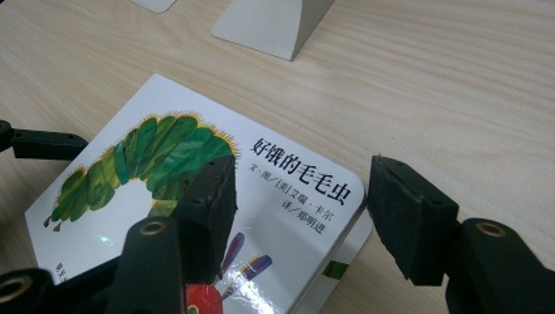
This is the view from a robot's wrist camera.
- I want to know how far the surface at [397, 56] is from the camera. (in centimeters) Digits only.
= 18.4
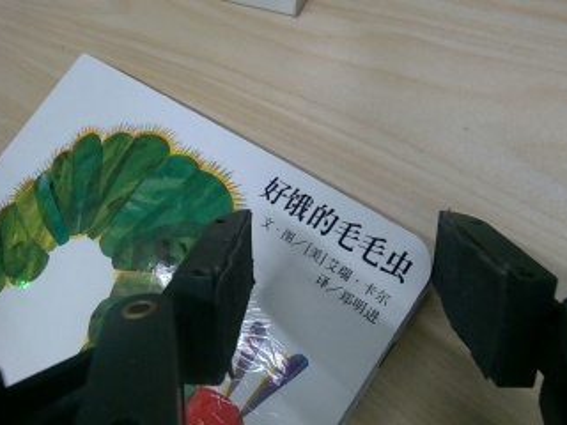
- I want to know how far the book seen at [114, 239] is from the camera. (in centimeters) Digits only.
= 14.1
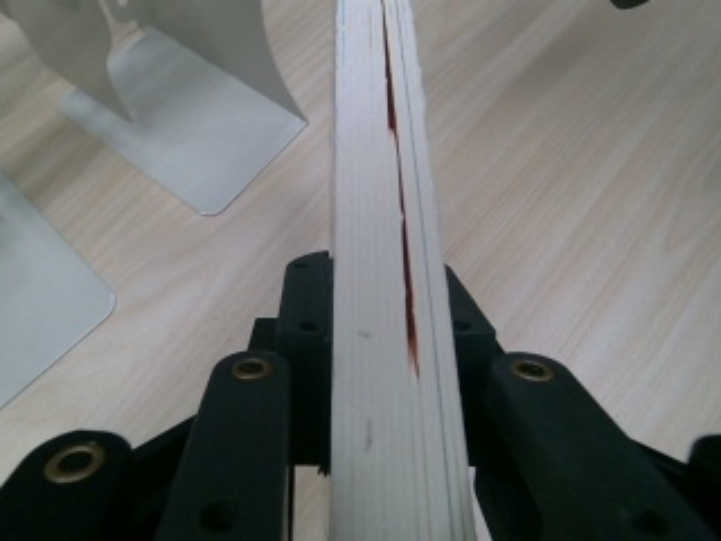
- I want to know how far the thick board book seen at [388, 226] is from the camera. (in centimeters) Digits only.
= 8.7
